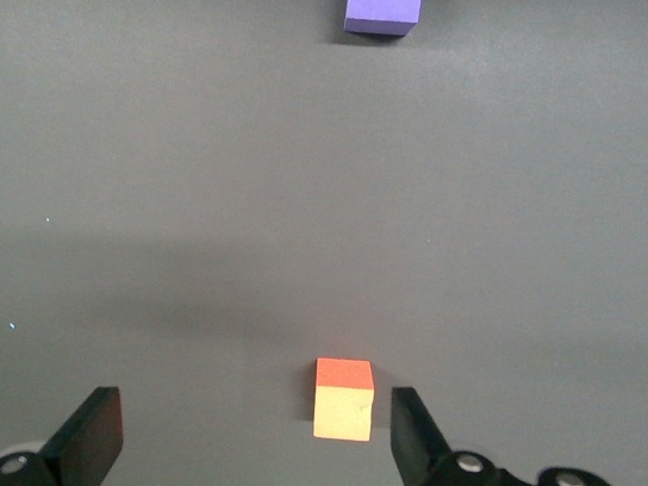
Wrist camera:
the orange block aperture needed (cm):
5.7
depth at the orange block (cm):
47.0
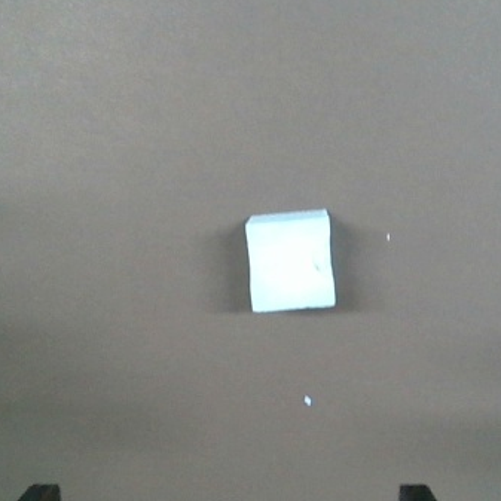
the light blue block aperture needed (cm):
5.4
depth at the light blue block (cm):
39.1
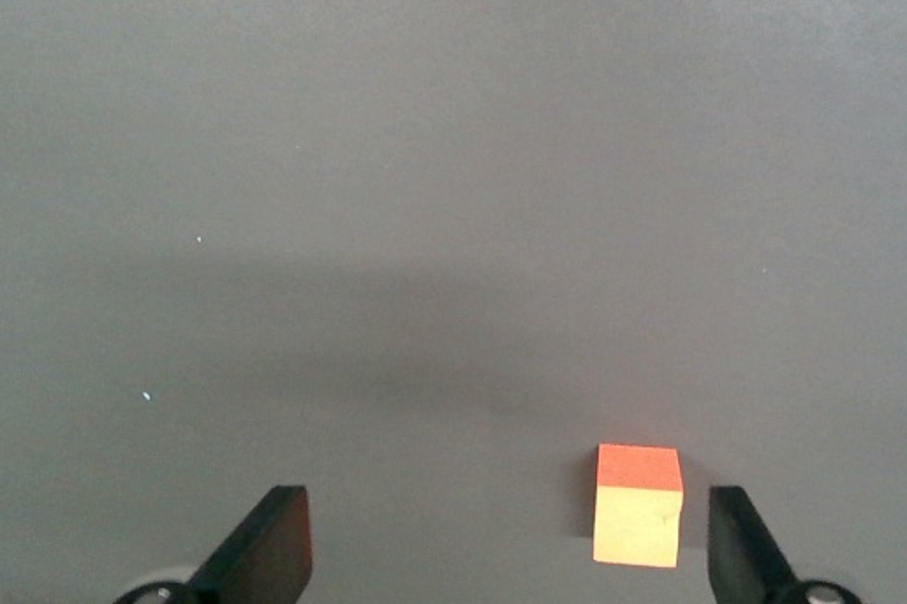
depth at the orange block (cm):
46.8
